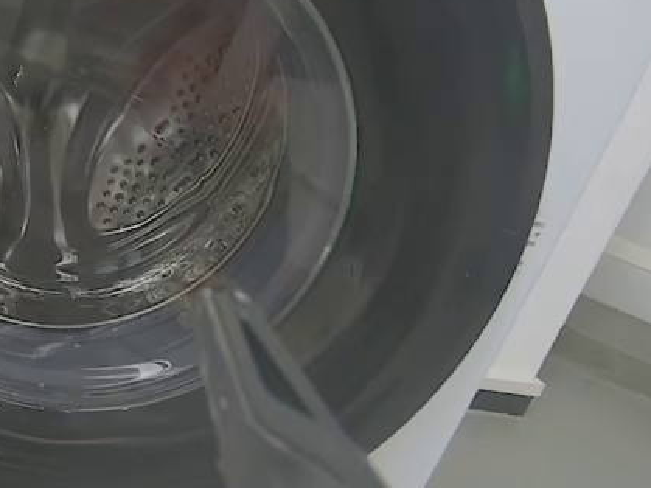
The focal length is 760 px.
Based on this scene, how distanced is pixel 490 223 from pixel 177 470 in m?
0.24

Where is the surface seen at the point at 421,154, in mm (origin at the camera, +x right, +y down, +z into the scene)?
(49, -49, 465)

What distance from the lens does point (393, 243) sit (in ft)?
1.59

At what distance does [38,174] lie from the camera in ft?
1.52

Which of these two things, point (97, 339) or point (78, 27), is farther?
point (97, 339)

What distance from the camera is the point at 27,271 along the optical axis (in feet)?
1.60

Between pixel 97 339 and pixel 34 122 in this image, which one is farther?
pixel 97 339

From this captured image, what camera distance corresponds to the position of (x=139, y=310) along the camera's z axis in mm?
530

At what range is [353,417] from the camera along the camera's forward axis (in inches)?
20.23

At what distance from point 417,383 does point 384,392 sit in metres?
0.02

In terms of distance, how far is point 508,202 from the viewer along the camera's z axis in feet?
1.57

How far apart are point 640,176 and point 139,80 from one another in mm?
1102

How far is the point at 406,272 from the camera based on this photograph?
1.615 ft

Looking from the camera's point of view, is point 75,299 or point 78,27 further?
point 75,299

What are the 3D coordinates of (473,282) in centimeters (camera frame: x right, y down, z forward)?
(8.1, 2.3, 49.8)

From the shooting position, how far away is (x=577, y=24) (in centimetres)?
49.4

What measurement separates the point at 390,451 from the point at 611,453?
1031 millimetres

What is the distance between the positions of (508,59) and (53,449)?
343mm

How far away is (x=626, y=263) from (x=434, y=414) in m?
1.60

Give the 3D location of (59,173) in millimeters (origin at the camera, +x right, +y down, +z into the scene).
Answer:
(-165, -46, 468)

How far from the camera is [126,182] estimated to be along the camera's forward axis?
0.49 m
